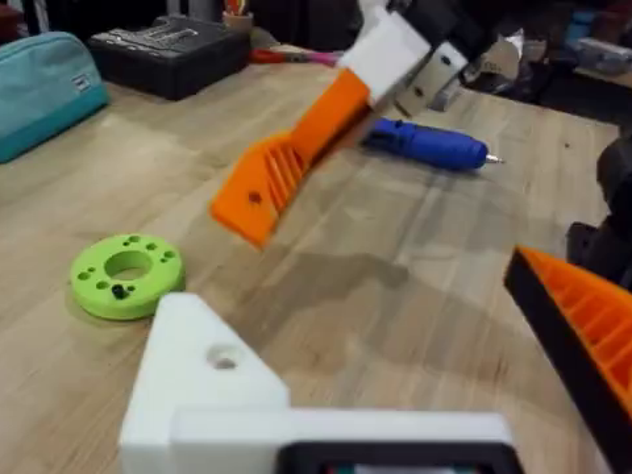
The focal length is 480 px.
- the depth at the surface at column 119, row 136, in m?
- roughly 0.596 m
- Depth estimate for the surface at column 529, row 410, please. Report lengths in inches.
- roughly 13.8 in
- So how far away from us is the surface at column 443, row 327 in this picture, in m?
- roughly 0.402 m
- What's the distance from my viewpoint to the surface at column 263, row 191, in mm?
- roughly 293 mm
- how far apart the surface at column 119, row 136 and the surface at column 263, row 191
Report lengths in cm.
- roughly 38.6 cm
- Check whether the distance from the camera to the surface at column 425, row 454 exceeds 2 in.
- yes
